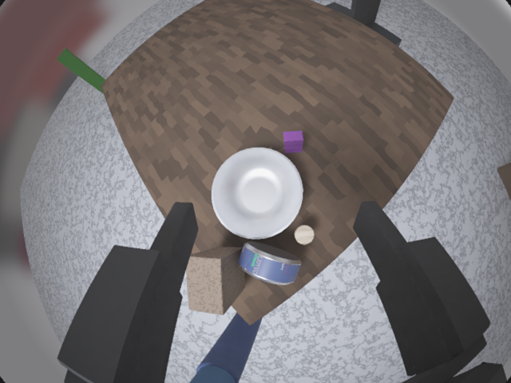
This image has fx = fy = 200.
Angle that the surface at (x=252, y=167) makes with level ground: 38°
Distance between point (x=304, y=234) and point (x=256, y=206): 9.4 centimeters
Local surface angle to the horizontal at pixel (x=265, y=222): 39°
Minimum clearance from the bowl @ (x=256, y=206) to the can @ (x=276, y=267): 0.4 centimeters
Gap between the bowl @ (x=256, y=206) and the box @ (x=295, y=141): 1.5 centimeters
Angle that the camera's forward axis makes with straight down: 14°
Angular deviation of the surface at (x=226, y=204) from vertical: 42°
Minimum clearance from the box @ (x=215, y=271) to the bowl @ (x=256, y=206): 2.1 centimeters
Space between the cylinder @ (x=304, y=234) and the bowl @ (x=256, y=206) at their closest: 1.2 centimeters
